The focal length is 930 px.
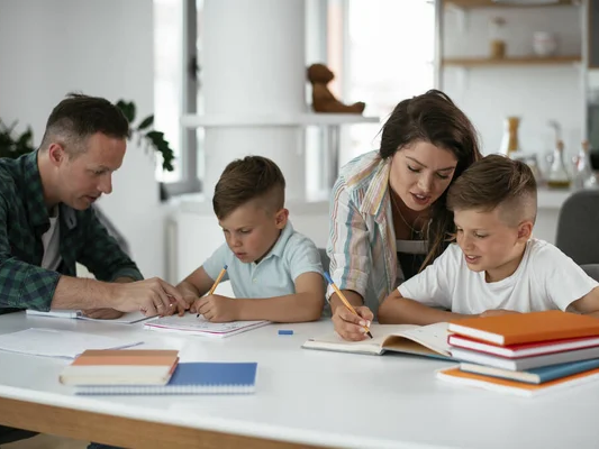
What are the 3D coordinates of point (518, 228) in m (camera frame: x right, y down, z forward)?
(0.44, 0.01, 1.87)

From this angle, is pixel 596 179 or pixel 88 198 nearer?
pixel 88 198

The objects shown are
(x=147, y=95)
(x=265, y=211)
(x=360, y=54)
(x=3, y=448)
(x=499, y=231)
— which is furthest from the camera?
(x=360, y=54)

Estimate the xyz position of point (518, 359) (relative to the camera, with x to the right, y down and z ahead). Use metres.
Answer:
(0.33, 0.20, 1.37)

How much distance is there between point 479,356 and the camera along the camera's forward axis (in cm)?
143

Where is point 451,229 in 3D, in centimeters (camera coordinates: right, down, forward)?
(35, 1, 211)

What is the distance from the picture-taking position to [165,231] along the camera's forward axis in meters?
4.88

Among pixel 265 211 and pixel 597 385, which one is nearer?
pixel 597 385

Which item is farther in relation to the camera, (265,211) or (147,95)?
(147,95)

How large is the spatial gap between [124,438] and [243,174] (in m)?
0.98

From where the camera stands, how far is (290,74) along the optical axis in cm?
377

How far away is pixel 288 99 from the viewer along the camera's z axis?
3776 millimetres

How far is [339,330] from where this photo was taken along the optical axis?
1727 millimetres

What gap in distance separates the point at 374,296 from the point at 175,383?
36.0 inches

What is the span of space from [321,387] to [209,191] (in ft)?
8.22

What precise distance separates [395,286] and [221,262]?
45 cm

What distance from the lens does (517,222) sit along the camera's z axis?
73.6 inches

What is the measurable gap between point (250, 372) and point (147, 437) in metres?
0.19

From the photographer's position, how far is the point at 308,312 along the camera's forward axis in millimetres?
2014

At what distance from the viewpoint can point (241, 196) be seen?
2164 mm

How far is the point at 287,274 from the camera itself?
220cm

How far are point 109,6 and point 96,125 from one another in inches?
92.2

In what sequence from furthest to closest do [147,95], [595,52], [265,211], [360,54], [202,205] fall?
[360,54] > [595,52] > [147,95] > [202,205] > [265,211]
